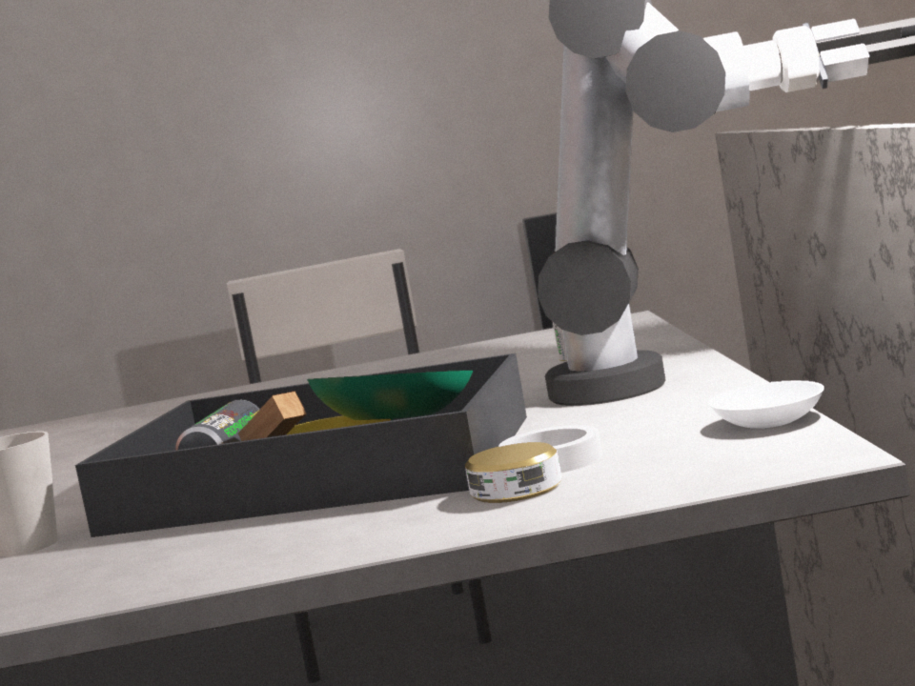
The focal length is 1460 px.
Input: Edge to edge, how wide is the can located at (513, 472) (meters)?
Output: I'd say 0.08m.
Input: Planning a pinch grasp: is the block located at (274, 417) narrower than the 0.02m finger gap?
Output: no
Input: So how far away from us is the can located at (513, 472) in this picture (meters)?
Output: About 1.29m from the camera.
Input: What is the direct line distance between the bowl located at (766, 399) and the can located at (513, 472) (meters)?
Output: It comes to 0.32m.
